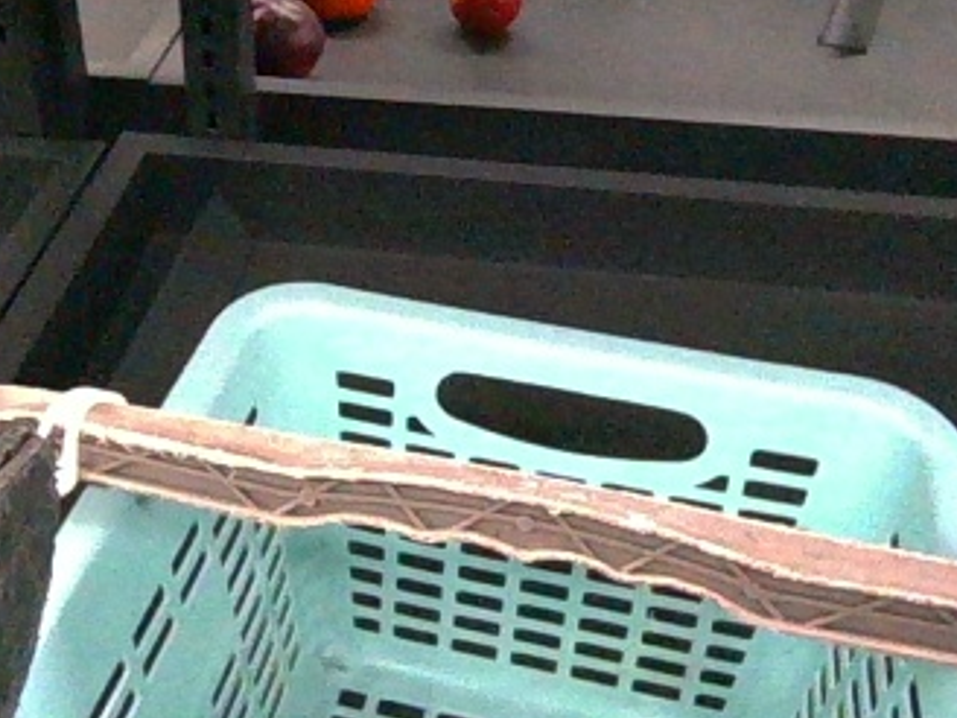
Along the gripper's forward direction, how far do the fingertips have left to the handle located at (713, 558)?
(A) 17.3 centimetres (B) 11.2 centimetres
B
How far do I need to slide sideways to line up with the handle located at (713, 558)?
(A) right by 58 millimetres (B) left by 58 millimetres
A
